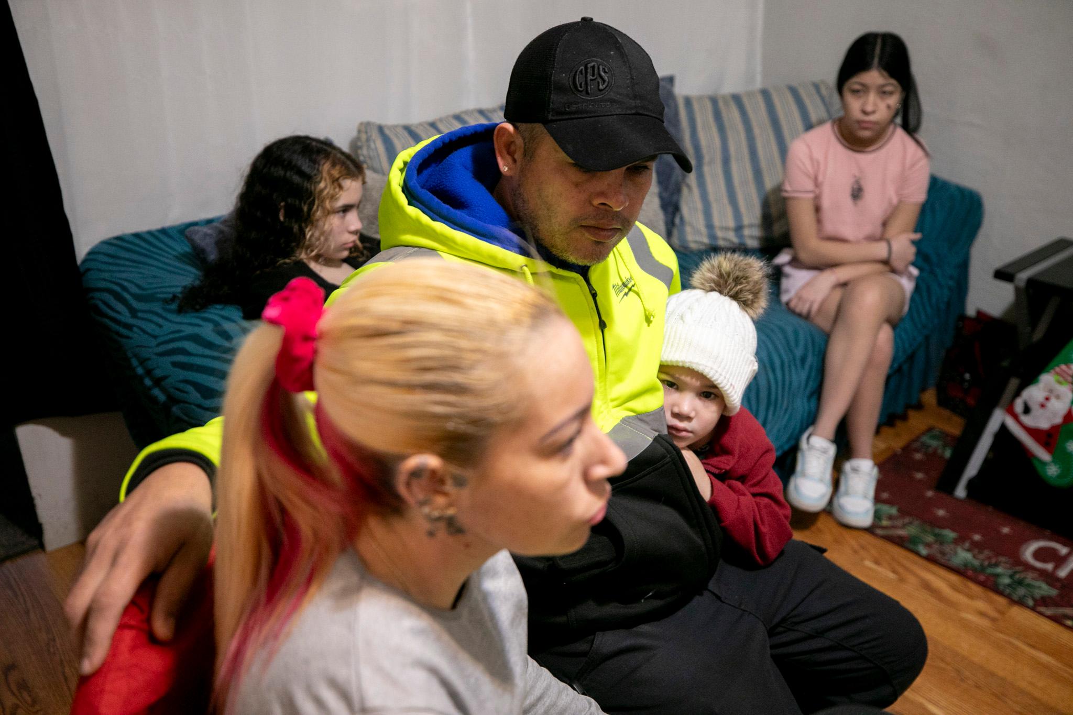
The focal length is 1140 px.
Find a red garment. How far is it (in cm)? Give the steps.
Pixel: (747, 487)
Edges: (727, 415), (766, 564)
Apparent span = √((766 − 727)² + (564 − 415)²) = 154 px
Real span ≈ 19.5 cm
Distance from the camera = focal length × real span ÷ apparent span = 1140 × 19.5 ÷ 154 = 144.4 cm
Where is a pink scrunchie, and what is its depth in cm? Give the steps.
Pixel: (296, 331)
Edges: (294, 391), (297, 278)
Apparent span = √((297 − 294)² + (391 − 278)²) = 113 px
Real span ≈ 8.9 cm
Distance from the camera = focal length × real span ÷ apparent span = 1140 × 8.9 ÷ 113 = 89.8 cm
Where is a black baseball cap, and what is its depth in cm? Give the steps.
Pixel: (591, 97)
Edges: (525, 47), (692, 167)
Apparent span = √((692 − 525)² + (167 − 47)²) = 206 px
Real span ≈ 22.4 cm
Distance from the camera = focal length × real span ÷ apparent span = 1140 × 22.4 ÷ 206 = 124.0 cm
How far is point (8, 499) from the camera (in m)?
1.972
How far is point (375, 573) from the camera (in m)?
0.916
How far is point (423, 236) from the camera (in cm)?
125.9
